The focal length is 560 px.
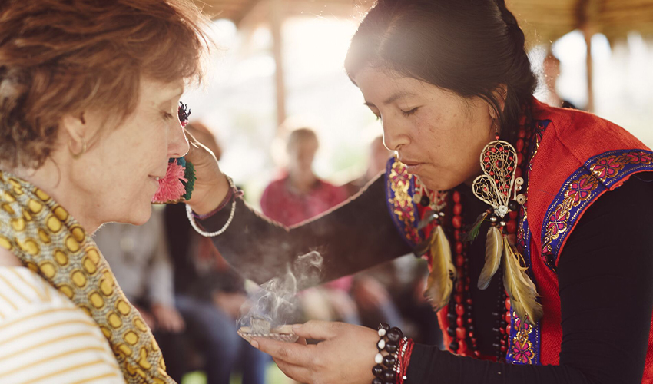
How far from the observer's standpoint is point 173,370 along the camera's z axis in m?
3.89

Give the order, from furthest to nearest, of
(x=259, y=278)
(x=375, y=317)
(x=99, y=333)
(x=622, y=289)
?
(x=375, y=317) > (x=259, y=278) > (x=622, y=289) > (x=99, y=333)

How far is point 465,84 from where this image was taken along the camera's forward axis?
4.99 ft

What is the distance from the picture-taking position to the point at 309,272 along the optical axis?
1.96 meters

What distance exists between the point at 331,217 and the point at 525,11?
5.48m

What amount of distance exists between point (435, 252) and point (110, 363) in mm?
1115

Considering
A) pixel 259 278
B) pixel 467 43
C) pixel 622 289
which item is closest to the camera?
pixel 622 289

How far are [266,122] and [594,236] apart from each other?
6154 mm

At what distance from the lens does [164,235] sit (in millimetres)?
3979

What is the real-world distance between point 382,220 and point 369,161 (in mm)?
3004

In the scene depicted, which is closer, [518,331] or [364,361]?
[364,361]

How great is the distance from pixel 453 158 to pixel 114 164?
91 centimetres

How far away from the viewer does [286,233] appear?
6.48ft

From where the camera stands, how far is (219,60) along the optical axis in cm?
161

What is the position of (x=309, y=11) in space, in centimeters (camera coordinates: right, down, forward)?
(-18, -184, 567)

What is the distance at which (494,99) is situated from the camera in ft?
5.13

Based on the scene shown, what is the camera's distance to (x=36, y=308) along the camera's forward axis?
3.01ft

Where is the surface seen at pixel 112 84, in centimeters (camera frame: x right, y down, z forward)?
(-43, -22, 112)

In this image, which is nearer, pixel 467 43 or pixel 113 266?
pixel 467 43

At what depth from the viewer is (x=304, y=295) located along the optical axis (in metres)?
4.59

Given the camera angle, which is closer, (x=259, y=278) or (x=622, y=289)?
(x=622, y=289)

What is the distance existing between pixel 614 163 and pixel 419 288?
3624mm

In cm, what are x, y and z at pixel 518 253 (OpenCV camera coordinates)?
(54, 17, 157)
